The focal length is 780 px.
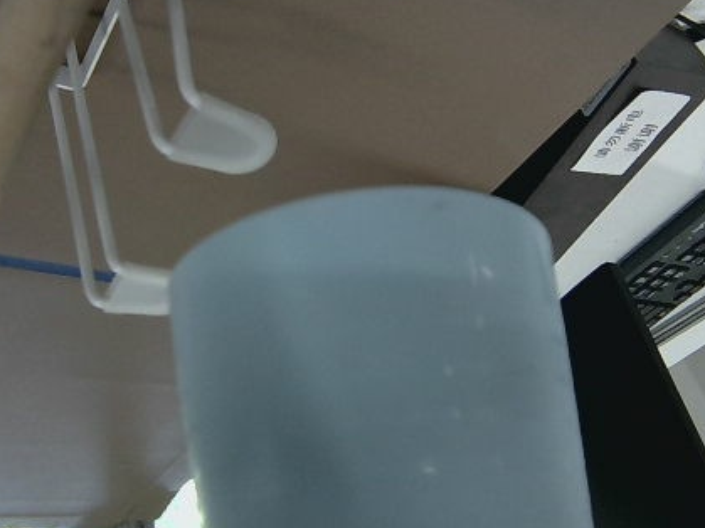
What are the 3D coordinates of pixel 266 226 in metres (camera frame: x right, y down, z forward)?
(-0.014, -0.006, 0.124)

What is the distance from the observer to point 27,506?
2.329 ft

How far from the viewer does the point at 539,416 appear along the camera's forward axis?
127 millimetres

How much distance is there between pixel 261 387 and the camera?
0.122 meters

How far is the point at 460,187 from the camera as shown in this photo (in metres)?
0.493

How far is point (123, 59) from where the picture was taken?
1.134 feet

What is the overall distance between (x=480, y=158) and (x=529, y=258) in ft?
1.128

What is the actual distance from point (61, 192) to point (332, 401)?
0.329 m

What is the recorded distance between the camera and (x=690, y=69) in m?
0.512

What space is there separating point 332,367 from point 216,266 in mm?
28

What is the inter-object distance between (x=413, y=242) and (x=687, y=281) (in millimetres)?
838

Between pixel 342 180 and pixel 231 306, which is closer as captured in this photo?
pixel 231 306

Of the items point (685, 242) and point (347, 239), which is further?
point (685, 242)

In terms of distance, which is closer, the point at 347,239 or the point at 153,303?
the point at 347,239

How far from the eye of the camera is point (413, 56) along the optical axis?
1.275ft

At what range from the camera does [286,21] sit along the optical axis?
1.154 feet

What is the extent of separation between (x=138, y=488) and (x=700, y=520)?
0.494 meters

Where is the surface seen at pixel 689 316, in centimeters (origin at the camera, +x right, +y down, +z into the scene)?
(41.4, 6.5, 97.2)

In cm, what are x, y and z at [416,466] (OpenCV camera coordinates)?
(0.9, 2.9, 11.5)

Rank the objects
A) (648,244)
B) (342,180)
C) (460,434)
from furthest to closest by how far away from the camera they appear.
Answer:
(648,244) → (342,180) → (460,434)

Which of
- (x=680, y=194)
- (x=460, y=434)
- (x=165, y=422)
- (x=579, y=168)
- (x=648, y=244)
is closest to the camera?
(x=460, y=434)

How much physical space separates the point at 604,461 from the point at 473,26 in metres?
0.308

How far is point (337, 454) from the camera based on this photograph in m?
0.116
